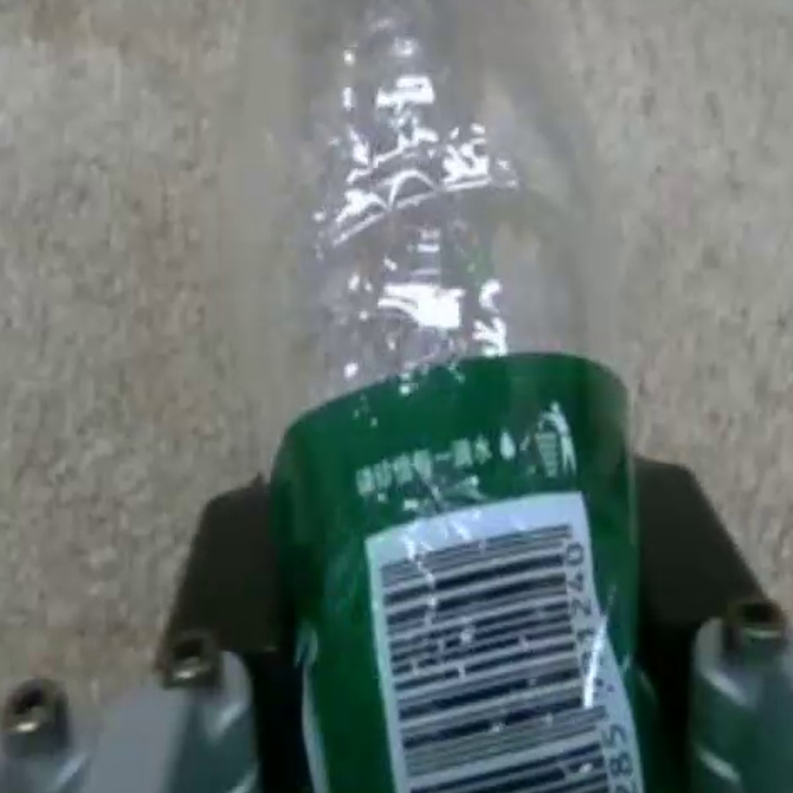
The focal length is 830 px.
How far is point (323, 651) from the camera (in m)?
0.103
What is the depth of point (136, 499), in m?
0.126
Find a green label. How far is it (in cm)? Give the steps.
Location: (454, 503)
Endpoints: (305, 686), (631, 670)
Apparent span = sqrt((631 - 305)**2 + (686 - 670)**2) = 326 px
Actual span ~ 3.9 cm
Depth = focal length * actual span / apparent span = 830 * 3.9 / 326 = 9.9 cm
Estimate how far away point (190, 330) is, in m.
0.134
